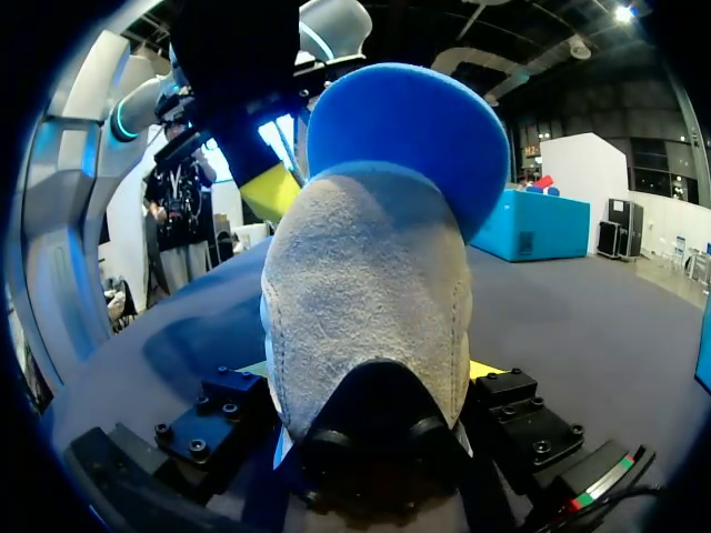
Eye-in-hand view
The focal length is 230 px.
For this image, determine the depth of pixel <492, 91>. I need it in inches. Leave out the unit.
166.1

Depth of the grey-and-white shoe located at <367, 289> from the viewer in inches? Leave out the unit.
2.6

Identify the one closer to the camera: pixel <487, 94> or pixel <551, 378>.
pixel <551, 378>

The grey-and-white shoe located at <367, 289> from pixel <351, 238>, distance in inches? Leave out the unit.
0.6

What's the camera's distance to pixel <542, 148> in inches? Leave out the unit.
153.6

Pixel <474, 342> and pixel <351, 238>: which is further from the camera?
pixel <474, 342>

